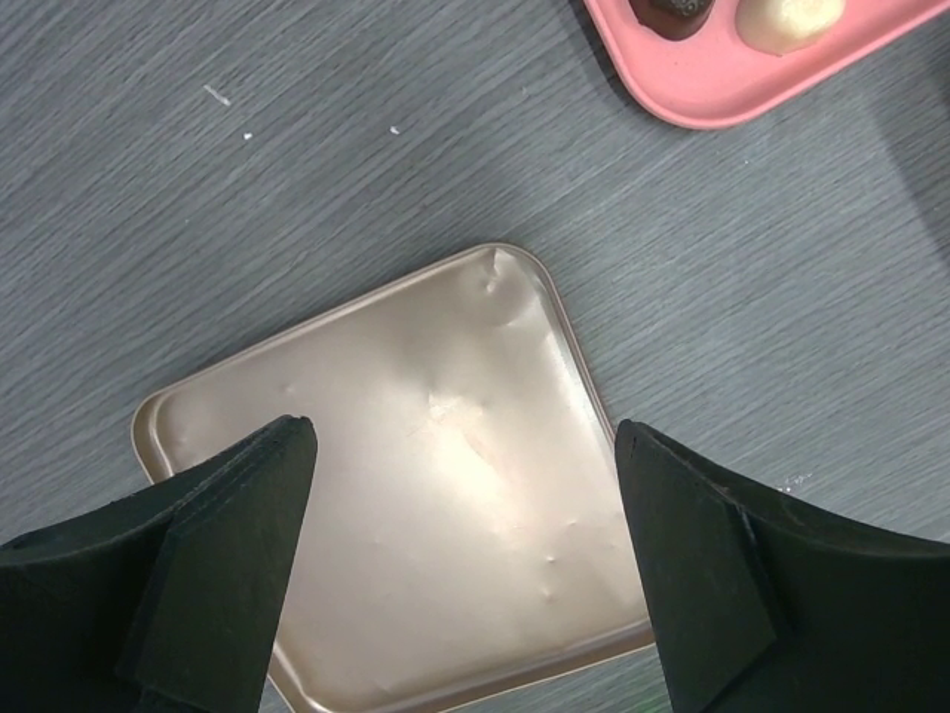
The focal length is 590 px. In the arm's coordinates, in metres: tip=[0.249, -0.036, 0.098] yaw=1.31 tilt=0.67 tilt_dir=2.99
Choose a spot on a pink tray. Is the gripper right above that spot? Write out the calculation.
Pink tray: at (704, 80)
Spot straight below the gripper: (482, 360)
Gap right in the image ≈ 0.076 m
Gap up in the image ≈ 0.102 m
Image right, in the arm's axes = (cos(yaw), sin(yaw)) = (cos(1.31), sin(1.31)) = (0.258, 0.966)
Image up, in the arm's axes = (-sin(yaw), cos(yaw)) = (-0.966, 0.258)
Move = gap right × image right + gap up × image up = 0.076 × (0.258, 0.966) + 0.102 × (-0.966, 0.258) = (-0.079, 0.100) m
Target = tip + move = (0.249, -0.036) + (-0.079, 0.100) = (0.170, 0.064) m
Length of the move = √((-0.079)² + 0.100²) = 0.127 m
Lined up (within 0.02 m)? 0.127 ≥ 0.02, so no
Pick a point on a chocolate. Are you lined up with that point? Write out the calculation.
Chocolate: at (677, 21)
Spot straight below the gripper: (482, 360)
Gap right in the image ≈ 0.063 m
Gap up in the image ≈ 0.117 m
Image right, in the arm's axes = (cos(yaw), sin(yaw)) = (cos(1.31), sin(1.31)) = (0.258, 0.966)
Image up, in the arm's axes = (-sin(yaw), cos(yaw)) = (-0.966, 0.258)
Move = gap right × image right + gap up × image up = 0.063 × (0.258, 0.966) + 0.117 × (-0.966, 0.258) = (-0.097, 0.091) m
Target = tip + move = (0.249, -0.036) + (-0.097, 0.091) = (0.152, 0.055) m
Length of the move = √((-0.097)² + 0.091²) = 0.133 m
Lined up (within 0.02 m)? 0.133 ≥ 0.02, so no
